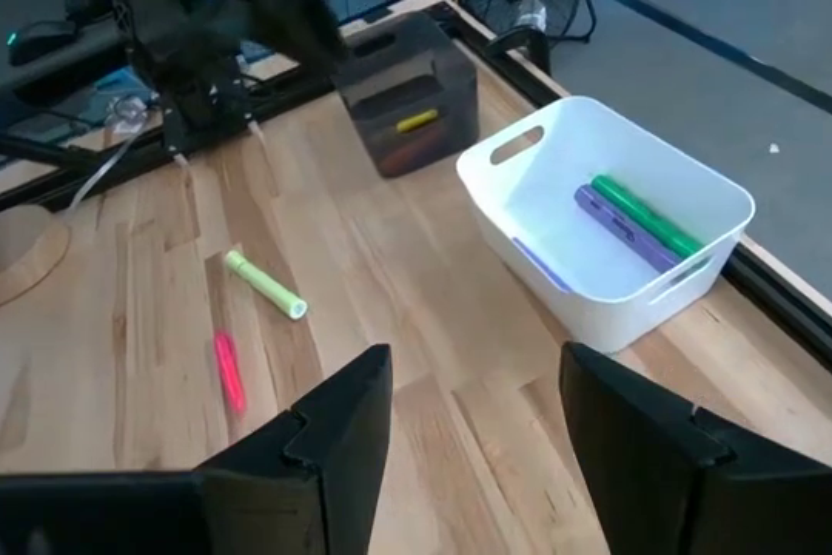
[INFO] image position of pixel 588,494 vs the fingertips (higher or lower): lower
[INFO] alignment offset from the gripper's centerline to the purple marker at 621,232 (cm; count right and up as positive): +14.7, -5.7
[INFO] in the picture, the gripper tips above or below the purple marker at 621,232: below
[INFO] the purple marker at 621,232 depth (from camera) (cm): 42.0
